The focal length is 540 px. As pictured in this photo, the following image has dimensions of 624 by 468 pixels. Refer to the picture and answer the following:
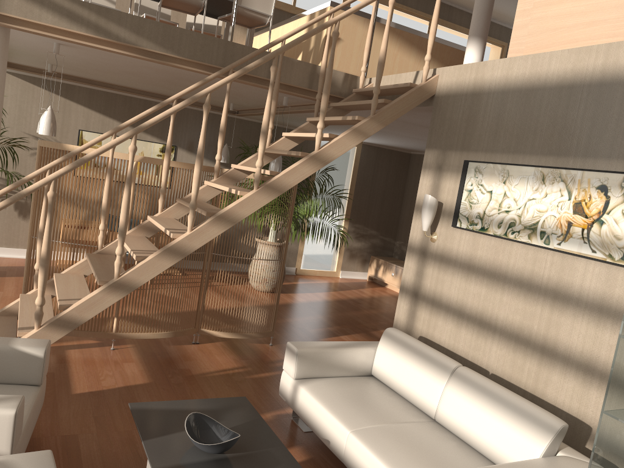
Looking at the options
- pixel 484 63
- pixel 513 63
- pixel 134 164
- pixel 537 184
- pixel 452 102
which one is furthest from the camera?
pixel 134 164

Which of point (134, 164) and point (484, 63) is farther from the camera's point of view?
point (134, 164)

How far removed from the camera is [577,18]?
3.42 meters

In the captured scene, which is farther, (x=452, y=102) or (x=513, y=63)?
(x=452, y=102)

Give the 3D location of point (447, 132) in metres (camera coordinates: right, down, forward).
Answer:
(1.03, -0.77, 4.10)

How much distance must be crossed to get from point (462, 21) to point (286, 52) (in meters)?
4.53

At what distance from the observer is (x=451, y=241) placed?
156 inches

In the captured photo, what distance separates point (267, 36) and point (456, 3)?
4.03 meters

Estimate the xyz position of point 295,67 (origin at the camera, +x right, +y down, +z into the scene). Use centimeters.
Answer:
(-14, -148, 483)

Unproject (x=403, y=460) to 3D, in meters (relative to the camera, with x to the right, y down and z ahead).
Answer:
(0.45, 1.13, 2.69)

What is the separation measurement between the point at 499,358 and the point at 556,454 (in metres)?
0.86

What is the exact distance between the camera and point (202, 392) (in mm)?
4003

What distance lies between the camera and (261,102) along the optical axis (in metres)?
6.55

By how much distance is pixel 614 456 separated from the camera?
7.52 ft

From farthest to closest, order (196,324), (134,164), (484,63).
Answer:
(196,324)
(134,164)
(484,63)

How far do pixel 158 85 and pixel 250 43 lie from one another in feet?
4.56

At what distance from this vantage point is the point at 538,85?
340cm

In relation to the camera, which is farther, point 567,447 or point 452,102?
point 452,102

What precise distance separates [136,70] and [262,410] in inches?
146

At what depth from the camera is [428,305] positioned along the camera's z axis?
411 cm

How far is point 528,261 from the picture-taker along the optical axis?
3.35 m

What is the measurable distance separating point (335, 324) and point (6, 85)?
5.08 metres

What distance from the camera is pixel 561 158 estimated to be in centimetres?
320
